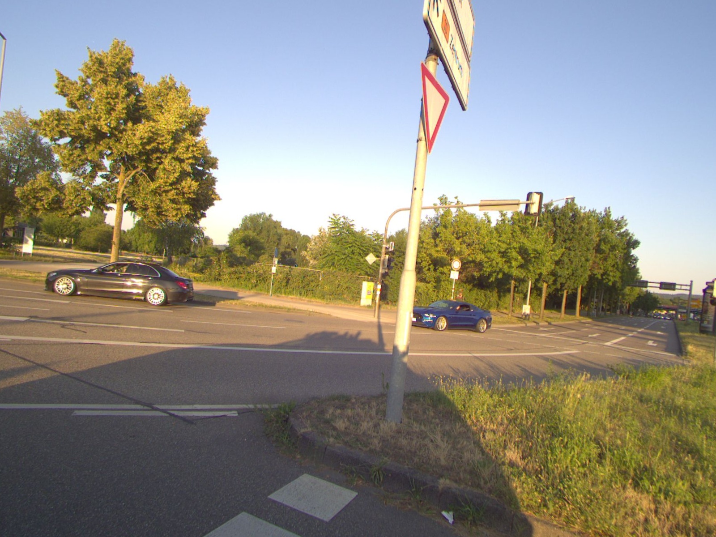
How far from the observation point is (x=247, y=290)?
2661 cm

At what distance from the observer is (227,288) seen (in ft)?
88.0

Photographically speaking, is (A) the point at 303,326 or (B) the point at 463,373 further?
(A) the point at 303,326

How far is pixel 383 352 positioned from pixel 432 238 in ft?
80.5

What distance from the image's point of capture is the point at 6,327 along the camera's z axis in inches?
313

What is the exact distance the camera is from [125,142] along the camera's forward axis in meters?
17.9

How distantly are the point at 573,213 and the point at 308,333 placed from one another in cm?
3521

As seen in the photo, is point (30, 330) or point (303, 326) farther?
point (303, 326)

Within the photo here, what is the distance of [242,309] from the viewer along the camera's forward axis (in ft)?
60.8

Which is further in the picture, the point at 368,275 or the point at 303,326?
the point at 368,275

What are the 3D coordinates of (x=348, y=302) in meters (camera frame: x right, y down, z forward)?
(-0.58, 2.02, 27.24)

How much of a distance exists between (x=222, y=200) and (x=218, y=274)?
1029 centimetres

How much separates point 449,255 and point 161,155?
21.4m

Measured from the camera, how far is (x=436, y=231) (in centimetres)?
3662

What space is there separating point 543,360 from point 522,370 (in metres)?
3.17

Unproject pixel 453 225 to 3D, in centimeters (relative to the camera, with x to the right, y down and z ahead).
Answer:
(720, -311, 3350)

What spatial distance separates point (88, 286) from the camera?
14.5m

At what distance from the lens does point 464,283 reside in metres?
39.5

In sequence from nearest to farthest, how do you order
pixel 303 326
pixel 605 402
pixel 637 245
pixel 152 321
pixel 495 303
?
pixel 605 402, pixel 152 321, pixel 303 326, pixel 495 303, pixel 637 245

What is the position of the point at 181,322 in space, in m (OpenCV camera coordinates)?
(-4.80, 1.42, 11.91)

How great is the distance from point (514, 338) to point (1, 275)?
22.3 meters

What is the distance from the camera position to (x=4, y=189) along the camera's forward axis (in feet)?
84.4

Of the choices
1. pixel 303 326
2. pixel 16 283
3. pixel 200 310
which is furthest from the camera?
pixel 16 283
